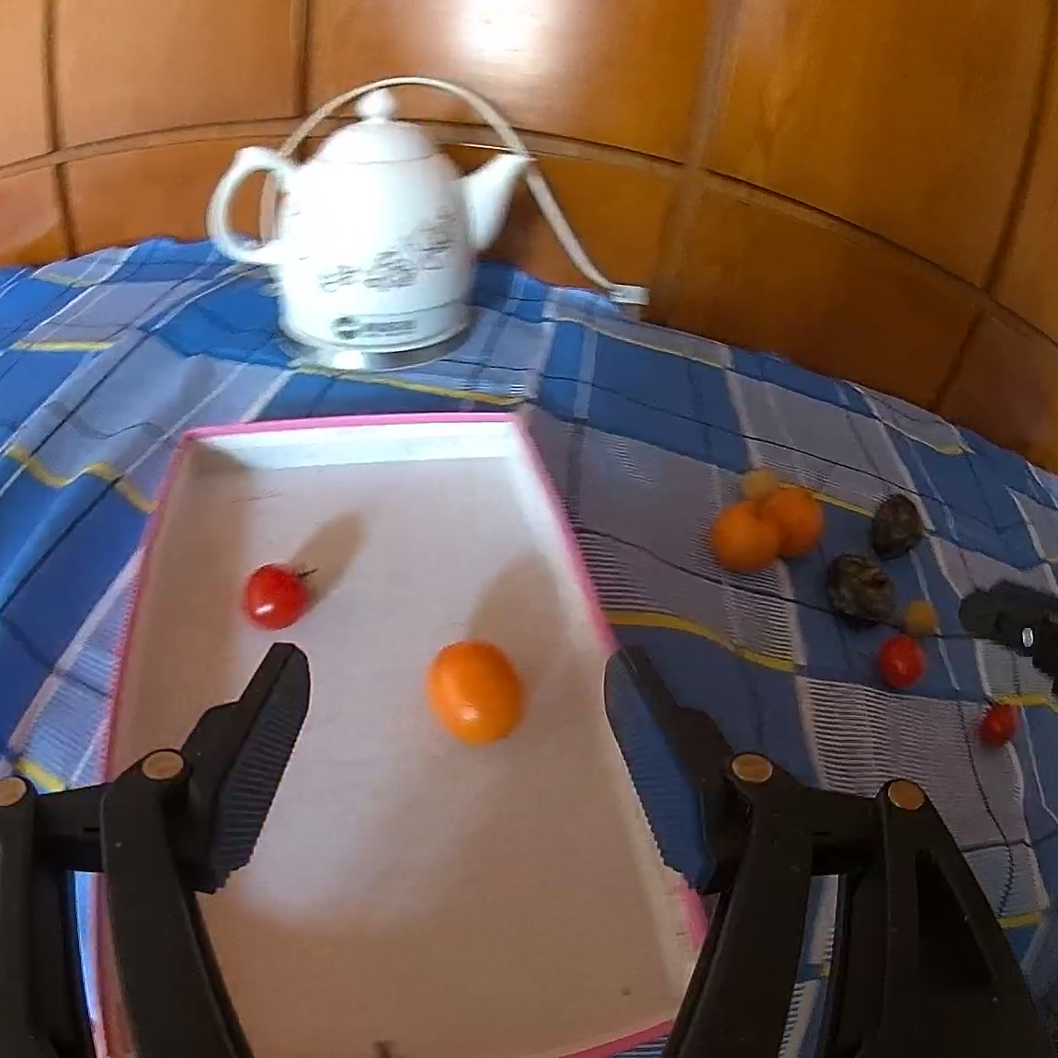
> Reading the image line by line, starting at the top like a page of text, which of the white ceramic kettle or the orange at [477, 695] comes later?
the orange
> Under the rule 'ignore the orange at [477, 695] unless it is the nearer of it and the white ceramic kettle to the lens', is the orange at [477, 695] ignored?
no
